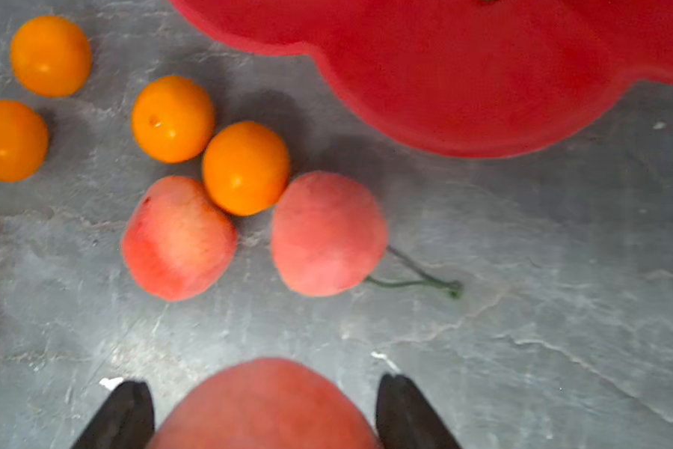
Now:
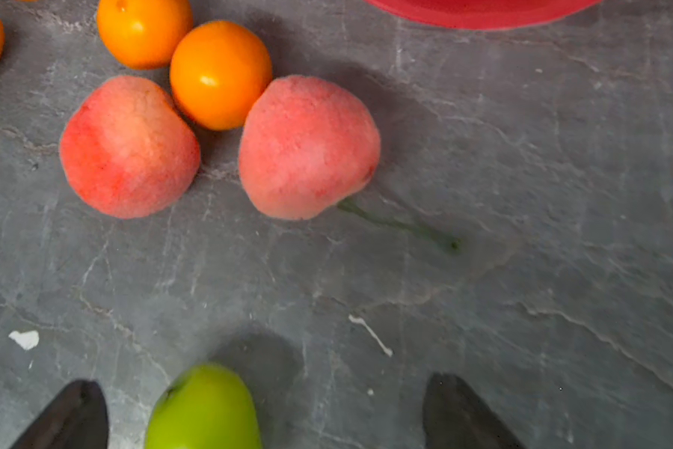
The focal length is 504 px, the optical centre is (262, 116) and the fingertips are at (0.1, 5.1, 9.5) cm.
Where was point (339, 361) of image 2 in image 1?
[367, 388]
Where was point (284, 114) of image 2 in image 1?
[307, 223]
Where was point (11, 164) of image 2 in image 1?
[74, 241]
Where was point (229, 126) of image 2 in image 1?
[258, 212]
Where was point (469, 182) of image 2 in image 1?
[464, 238]
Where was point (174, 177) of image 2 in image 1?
[219, 267]
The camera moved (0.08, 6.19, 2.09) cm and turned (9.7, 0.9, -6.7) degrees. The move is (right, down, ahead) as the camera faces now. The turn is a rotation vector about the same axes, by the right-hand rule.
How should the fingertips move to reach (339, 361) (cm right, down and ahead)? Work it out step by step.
Same point in image 1: (367, 388)
Lens distortion: small
Corrected for the turn = (367, 388) rotated by (-9.7, -0.9, 6.7) degrees = (329, 521)
Disparity in y = 521 - 361 = 160 px
Pixels from centre = 521 - 116 = 405 px
Depth = (focal length × move down - pixels from centre × move ahead) / disparity = (504 × 6.19 - 405 × 2.09) / 160 = (3119.76 - 846.45) / 160 = 2273.31 / 160 = 14.2 cm
Right of the camera ≈ 2.2 cm
Down from the camera ≈ 6.4 cm
Offset = (right, down, depth) - fingertips = (2.2, 6.4, 14.2) - (0.1, 5.1, 9.5) = (2.1, 1.3, 4.7) cm
Between the fingers? no
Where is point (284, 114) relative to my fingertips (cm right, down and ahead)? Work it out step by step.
Same point in image 1: (307, 223)
Lens distortion: small
Corrected for the turn = (307, 223) rotated by (-9.7, -0.9, 6.7) degrees = (283, 320)
Disparity in y = 320 - 114 = 206 px
Pixels from centre = 320 - 116 = 204 px
Depth = (focal length × move down - pixels from centre × move ahead) / disparity = (504 × 6.19 - 204 × 2.09) / 206 = (3119.76 - 426.36) / 206 = 2693.4 / 206 = 13.1 cm
Right of the camera = (x - centre x) × depth / focal length = (284 - 262) × 13.1 / 504 = 0.6 cm
Down from the camera = (y - centre y) × depth / focal length = (114 - 116) × 13.1 / 504 = -0.1 cm
Offset = (right, down, depth) - fingertips = (0.6, -0.1, 13.1) - (0.1, 5.1, 9.5) = (0.5, -5.2, 3.6) cm
Between the fingers? no
